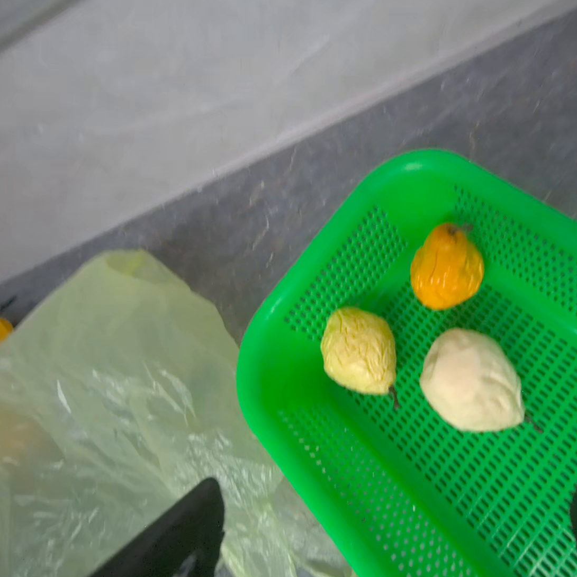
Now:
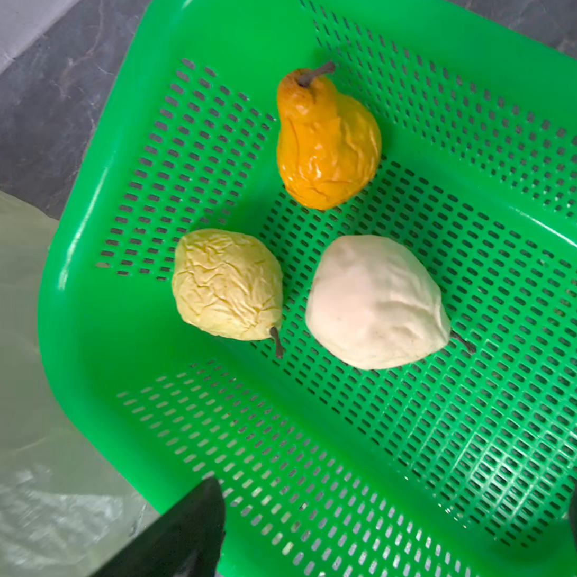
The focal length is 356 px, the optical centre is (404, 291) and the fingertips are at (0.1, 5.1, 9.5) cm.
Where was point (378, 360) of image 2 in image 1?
[473, 421]
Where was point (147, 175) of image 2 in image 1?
[330, 267]
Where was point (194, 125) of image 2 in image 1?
[364, 242]
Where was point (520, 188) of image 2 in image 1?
out of view
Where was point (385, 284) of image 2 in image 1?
[488, 365]
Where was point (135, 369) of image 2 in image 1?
[284, 398]
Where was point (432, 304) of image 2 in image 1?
[515, 387]
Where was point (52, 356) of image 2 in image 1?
[242, 375]
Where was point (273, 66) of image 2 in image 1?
[420, 216]
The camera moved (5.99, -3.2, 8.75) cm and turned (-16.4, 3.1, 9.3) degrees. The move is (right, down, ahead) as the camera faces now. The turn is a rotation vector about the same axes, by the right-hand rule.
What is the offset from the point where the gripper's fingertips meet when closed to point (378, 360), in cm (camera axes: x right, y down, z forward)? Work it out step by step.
Match in image 1: (473, 421)
Lens distortion: small
Corrected for the turn = (473, 421) rotated by (16.4, -3.1, -9.3) degrees = (461, 303)
Disparity in x = 461 - 378 = 83 px
Pixels from centre = 461 - 404 = 57 px
Depth = (focal length · move right - pixels from centre · move ahead) / disparity = (356 · 5.99 - 57 · 8.75) / 83 = (2132.44 - 498.75) / 83 = 1633.69 / 83 = 19.7 cm
Right of the camera ≈ -1.4 cm
Down from the camera ≈ 3.5 cm
Offset = (right, down, depth) - fingertips = (-1.4, 3.5, 19.7) - (0.1, 5.1, 9.5) = (-1.5, -1.6, 10.2) cm
Between the fingers? no
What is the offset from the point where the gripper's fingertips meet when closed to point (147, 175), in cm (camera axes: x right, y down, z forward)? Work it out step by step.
Match in image 1: (330, 267)
Lens distortion: small
Corrected for the turn = (330, 267) rotated by (16.4, -3.1, -9.3) degrees = (293, 174)
Disparity in x = 293 - 147 = 146 px
Pixels from centre = 293 - 404 = -111 px
Depth = (focal length · move right - pixels from centre · move ahead) / disparity = (356 · 5.99 - (-111) · 8.75) / 146 = (2132.44 - (-971.25)) / 146 = 3103.69 / 146 = 21.3 cm
Right of the camera ≈ -15.4 cm
Down from the camera ≈ -6.5 cm
Offset = (right, down, depth) - fingertips = (-15.4, -6.5, 21.3) - (0.1, 5.1, 9.5) = (-15.5, -11.6, 11.8) cm
Between the fingers? no
